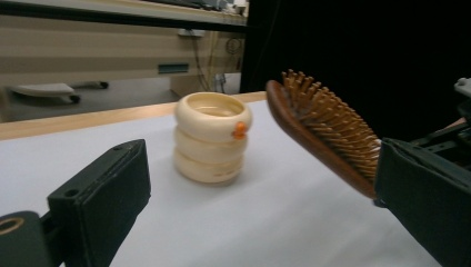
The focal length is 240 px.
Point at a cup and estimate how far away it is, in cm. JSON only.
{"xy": [200, 166], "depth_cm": 30.9}
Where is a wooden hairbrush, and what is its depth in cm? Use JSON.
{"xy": [318, 119], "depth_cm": 19.1}
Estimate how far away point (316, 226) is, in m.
0.29
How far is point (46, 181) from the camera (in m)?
0.28
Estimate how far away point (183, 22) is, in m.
1.13
